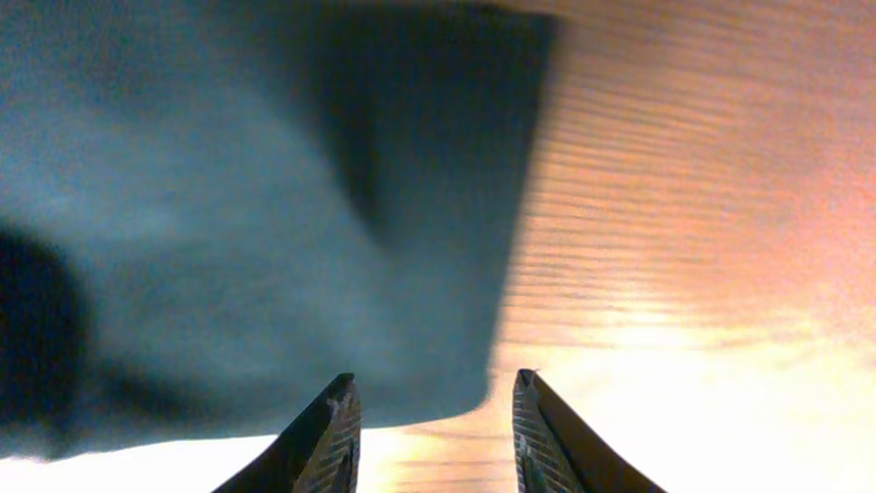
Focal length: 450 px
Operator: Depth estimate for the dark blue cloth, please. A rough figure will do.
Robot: approx. 143 mm
